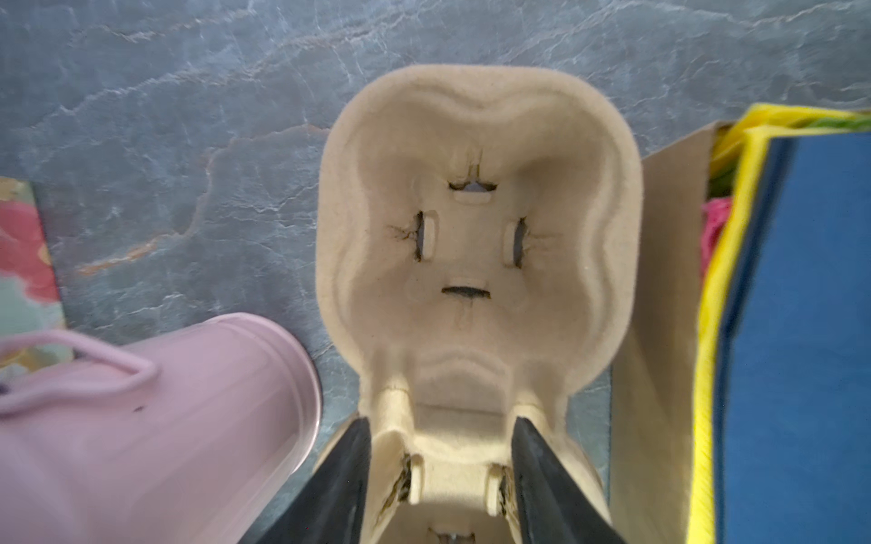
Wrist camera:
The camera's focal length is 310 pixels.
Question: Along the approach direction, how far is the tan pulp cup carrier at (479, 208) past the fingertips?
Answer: Approximately 7.0 centimetres.

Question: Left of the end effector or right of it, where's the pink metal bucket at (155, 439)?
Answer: It's left for the pink metal bucket at (155, 439).

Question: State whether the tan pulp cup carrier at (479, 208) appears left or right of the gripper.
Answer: That's right.

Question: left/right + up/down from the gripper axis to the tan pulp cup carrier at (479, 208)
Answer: The gripper should go 1.9 centimetres right and 4.6 centimetres up.

